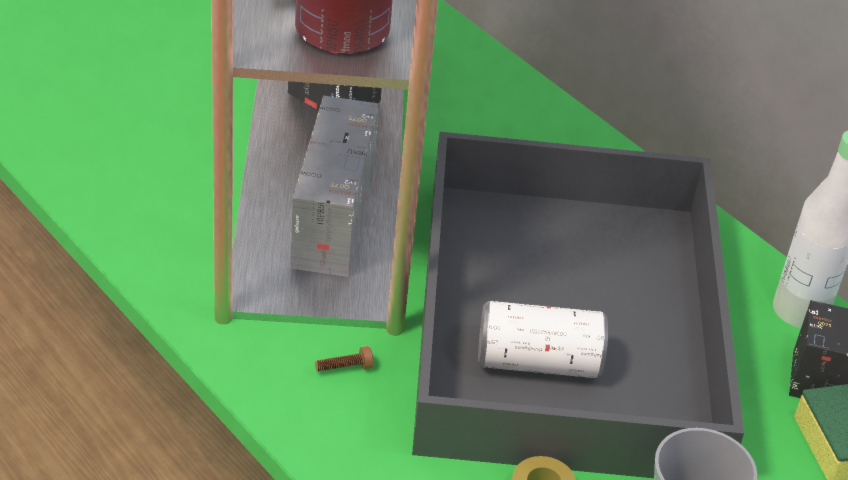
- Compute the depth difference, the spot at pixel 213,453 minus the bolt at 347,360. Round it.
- 1.0 m more distance.
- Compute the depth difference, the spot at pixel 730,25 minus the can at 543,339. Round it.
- 0.5 m more distance.
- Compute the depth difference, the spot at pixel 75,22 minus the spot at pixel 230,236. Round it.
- 0.4 m more distance.
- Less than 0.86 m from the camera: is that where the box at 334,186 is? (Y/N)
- N
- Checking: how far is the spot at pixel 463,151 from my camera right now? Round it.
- The depth is 1.8 m.
